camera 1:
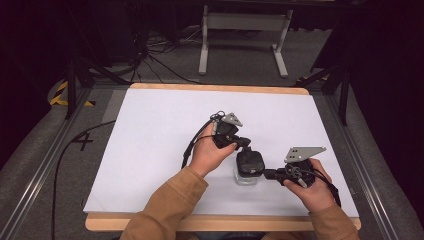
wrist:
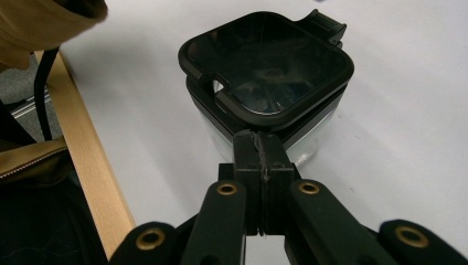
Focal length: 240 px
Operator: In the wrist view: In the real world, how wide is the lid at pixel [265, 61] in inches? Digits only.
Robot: 3.2
